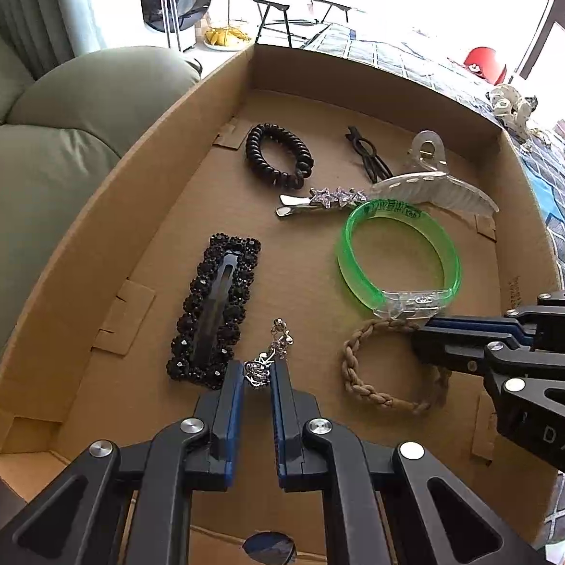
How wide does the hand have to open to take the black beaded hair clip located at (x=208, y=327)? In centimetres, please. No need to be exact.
3 centimetres
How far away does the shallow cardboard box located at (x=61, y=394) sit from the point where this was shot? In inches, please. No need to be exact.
4 inches
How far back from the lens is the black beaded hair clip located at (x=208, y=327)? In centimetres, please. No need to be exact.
13 centimetres
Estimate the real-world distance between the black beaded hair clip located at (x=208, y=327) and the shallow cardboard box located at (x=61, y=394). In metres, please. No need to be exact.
0.08 metres
